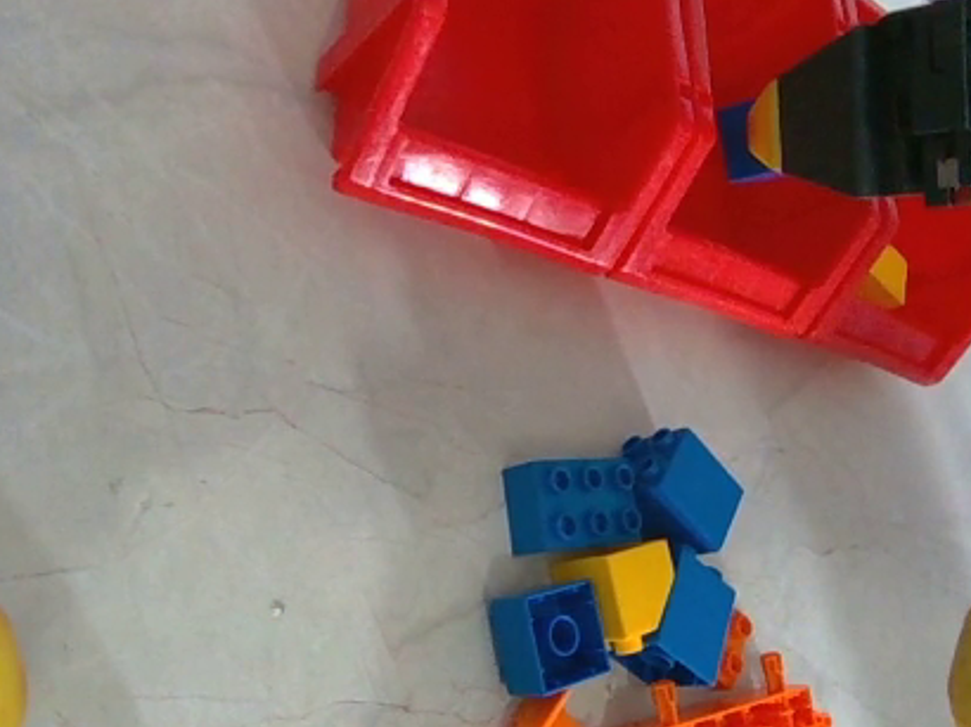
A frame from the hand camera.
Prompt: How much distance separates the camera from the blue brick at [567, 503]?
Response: 33.4 centimetres

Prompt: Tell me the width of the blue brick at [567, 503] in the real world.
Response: 3.2 centimetres

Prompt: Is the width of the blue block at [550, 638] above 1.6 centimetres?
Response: Yes

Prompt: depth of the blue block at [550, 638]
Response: 30.7 centimetres

